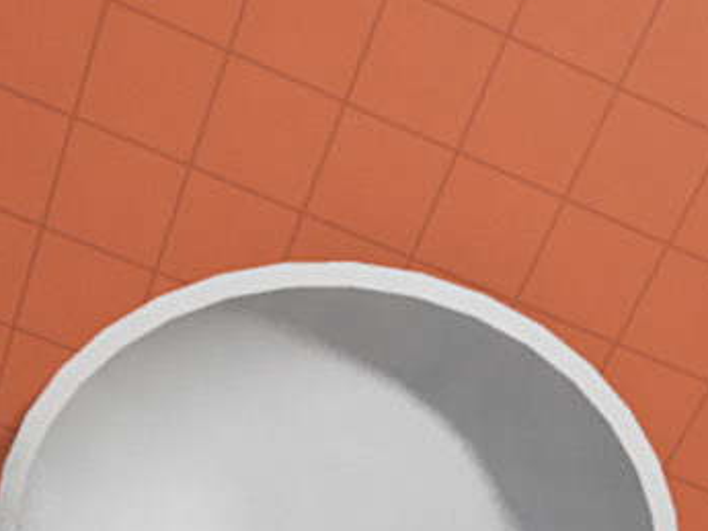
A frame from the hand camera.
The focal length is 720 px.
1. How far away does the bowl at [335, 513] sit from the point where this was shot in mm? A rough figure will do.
126 mm
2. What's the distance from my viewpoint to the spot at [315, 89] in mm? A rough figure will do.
112 mm
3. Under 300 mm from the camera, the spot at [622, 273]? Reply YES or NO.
YES
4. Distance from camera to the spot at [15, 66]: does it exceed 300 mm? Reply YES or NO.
NO
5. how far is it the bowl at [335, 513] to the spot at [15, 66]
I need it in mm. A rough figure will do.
87 mm
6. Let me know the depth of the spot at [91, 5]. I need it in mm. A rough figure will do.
113 mm
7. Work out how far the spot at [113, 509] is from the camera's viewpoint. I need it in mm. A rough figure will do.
119 mm
